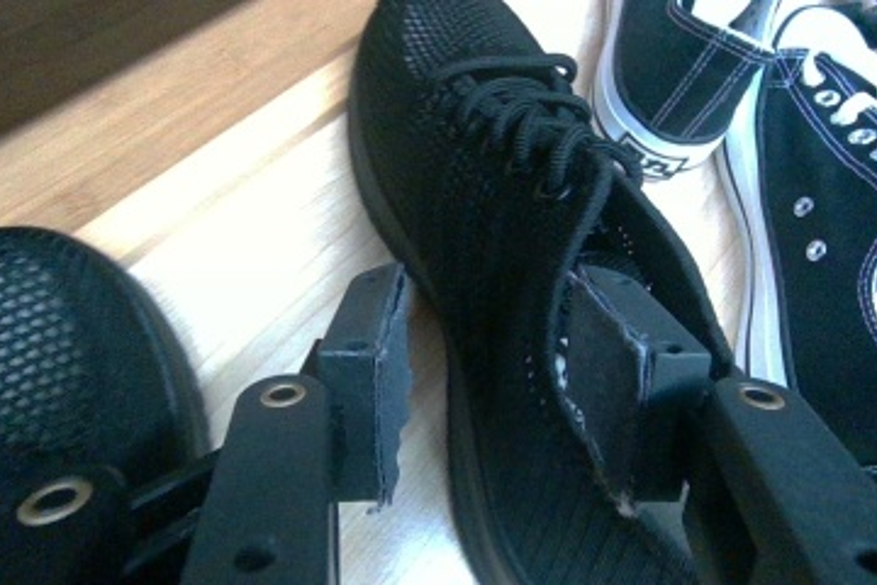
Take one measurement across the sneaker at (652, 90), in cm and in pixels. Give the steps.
Real size: about 6.8 cm
Edge pixels: (593, 90), (746, 90)
Size in pixels = 746 - 593 = 153 px
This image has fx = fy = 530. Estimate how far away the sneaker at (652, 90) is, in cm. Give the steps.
Depth = focal length * real size / size in pixels = 530 * 6.8 / 153 = 23.6 cm
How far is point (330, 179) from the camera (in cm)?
24.0
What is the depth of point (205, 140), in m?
0.231
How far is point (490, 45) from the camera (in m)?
0.207
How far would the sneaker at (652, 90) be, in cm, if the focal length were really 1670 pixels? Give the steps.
Depth = focal length * real size / size in pixels = 1670 * 6.8 / 153 = 74.2 cm
